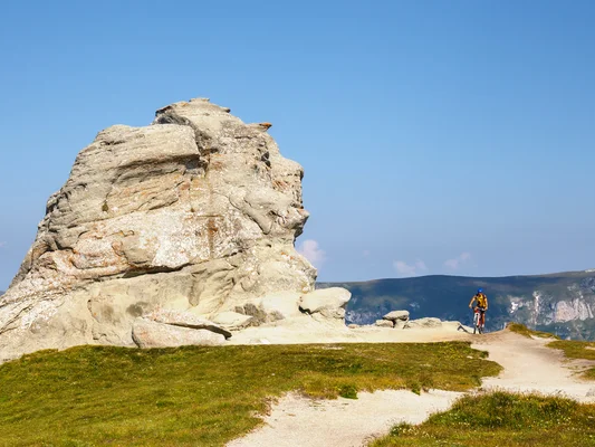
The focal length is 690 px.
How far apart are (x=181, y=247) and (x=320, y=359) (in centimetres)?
2322

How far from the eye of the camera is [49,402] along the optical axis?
1729 inches

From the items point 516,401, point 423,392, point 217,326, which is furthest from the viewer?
point 217,326

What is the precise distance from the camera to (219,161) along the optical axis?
245 ft

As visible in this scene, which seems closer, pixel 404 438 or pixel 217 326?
pixel 404 438

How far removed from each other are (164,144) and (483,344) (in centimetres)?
3625

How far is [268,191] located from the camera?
2915 inches

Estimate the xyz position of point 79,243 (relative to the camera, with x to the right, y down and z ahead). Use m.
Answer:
(-20.48, 1.84, 64.67)

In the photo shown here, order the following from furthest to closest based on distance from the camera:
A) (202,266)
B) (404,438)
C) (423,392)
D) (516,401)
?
(202,266)
(423,392)
(516,401)
(404,438)

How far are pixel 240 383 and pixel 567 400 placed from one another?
19362 millimetres

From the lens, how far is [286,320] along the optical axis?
61.6m

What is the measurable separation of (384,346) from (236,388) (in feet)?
62.1

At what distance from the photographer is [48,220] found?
70.3 metres

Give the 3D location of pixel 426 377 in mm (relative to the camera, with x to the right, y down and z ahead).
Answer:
(7858, 9316, 41814)

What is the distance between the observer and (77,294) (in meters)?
62.0

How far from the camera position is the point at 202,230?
225 feet

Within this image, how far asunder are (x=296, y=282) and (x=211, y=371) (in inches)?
875

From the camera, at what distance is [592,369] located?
161ft

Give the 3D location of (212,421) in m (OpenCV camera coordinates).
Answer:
(-3.77, 8.80, 30.56)

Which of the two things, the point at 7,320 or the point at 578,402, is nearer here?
the point at 578,402

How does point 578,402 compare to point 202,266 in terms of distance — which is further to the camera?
point 202,266

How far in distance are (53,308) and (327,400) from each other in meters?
34.4

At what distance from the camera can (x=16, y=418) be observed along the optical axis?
1642 inches
